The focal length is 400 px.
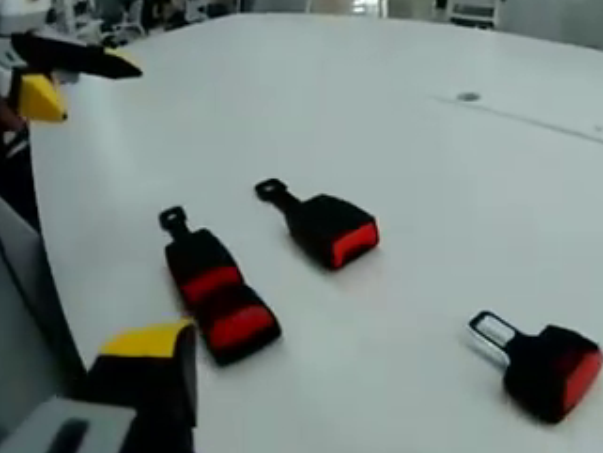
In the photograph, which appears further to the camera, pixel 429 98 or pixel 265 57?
pixel 265 57

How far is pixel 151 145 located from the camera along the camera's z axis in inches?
22.04

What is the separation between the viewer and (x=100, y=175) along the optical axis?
1.659 ft

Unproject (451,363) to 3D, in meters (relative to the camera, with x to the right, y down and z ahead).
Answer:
(0.088, 0.089, 0.225)

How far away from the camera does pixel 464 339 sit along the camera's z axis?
0.776 feet

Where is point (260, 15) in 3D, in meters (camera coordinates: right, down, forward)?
(-0.224, -0.912, 1.588)

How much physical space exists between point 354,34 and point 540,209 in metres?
0.889

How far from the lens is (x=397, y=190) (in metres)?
0.383

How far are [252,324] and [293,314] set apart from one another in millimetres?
40

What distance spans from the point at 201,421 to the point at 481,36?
3.549 feet

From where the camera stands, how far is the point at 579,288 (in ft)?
0.789

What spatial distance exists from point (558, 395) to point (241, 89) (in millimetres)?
698

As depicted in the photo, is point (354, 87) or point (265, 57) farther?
point (265, 57)

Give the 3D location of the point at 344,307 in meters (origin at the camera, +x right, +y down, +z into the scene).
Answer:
(0.029, 0.058, 0.279)

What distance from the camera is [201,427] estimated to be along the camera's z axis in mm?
218

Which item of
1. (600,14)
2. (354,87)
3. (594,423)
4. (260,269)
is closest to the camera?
(594,423)

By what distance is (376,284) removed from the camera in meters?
0.290

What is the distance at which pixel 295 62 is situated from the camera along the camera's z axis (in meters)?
0.826

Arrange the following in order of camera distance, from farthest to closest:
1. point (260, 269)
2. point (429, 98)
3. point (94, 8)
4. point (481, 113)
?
point (94, 8)
point (429, 98)
point (481, 113)
point (260, 269)

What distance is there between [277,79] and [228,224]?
1.494 feet

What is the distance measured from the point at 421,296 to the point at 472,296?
0.037 metres

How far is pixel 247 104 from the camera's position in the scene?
642 millimetres
